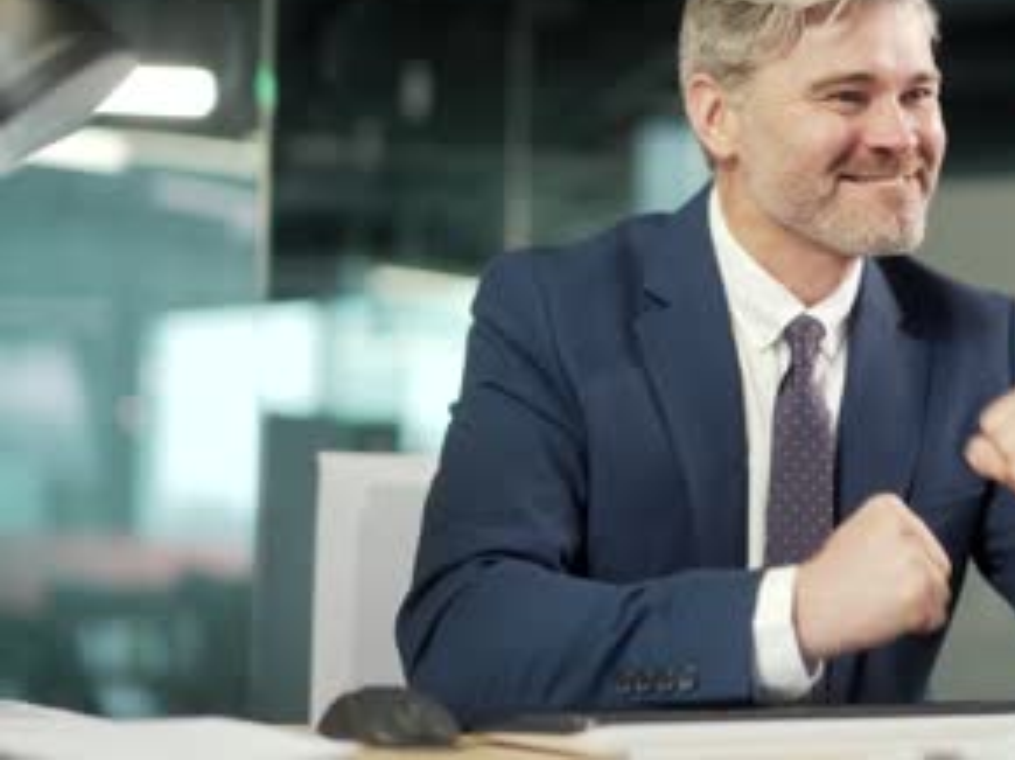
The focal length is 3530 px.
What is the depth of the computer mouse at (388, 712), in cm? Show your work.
Opposite edges: (316, 724), (458, 723)
Real span ≈ 7.6 cm
Span in the image = sqrt((458 - 316)^2 + (724 - 723)^2) = 142 px
Depth = focal length * real span / span in the image = 3530 * 7.6 / 142 = 188.9 cm
